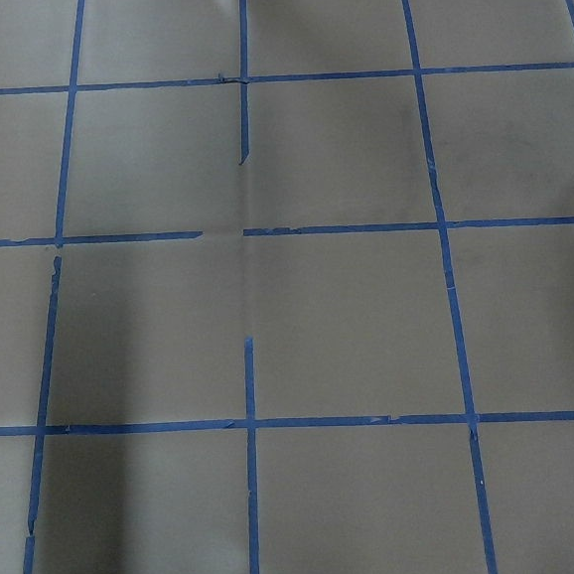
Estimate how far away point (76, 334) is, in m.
0.84
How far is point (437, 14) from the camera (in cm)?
100.6
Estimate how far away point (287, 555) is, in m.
0.72
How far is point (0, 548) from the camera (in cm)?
74.4
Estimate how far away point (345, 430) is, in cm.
77.7
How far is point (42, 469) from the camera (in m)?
0.78
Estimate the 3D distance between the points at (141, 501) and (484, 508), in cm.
36.7
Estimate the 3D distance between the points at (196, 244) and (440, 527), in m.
0.43
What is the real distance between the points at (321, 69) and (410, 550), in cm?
62.8
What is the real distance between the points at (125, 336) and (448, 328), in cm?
38.4
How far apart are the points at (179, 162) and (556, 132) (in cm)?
50.2
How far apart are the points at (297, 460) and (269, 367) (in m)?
0.11
